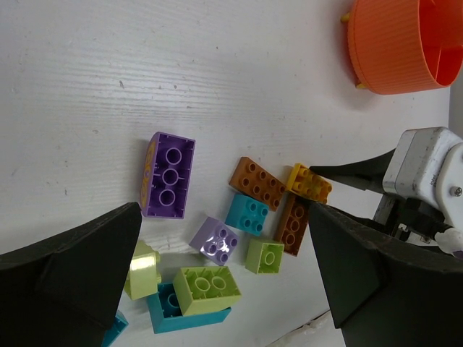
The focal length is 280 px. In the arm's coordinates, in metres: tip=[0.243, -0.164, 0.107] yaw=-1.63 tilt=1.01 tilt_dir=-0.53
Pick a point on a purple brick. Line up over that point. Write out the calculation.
Purple brick: pixel (169, 155)
Where the gripper would land: (163, 196)
Offset right in the picture ≈ 0.007 m
Offset up in the picture ≈ 0.031 m
Picture right, in the arm's axes = (cos(yaw), sin(yaw)) = (cos(-1.63), sin(-1.63)) = (-0.059, -0.998)
Picture up, in the arm's axes = (-sin(yaw), cos(yaw)) = (0.998, -0.059)
Move = offset right · picture right + offset up · picture up = 0.007 · (-0.059, -0.998) + 0.031 · (0.998, -0.059) = (0.031, -0.009) m
Goal = tip + move = (0.243, -0.164) + (0.031, -0.009) = (0.274, -0.173) m
Distance to move = √(0.031² + (-0.009)²) = 0.032 m
Lined up already (within 0.02 m)? 0.032 ≥ 0.02, so no
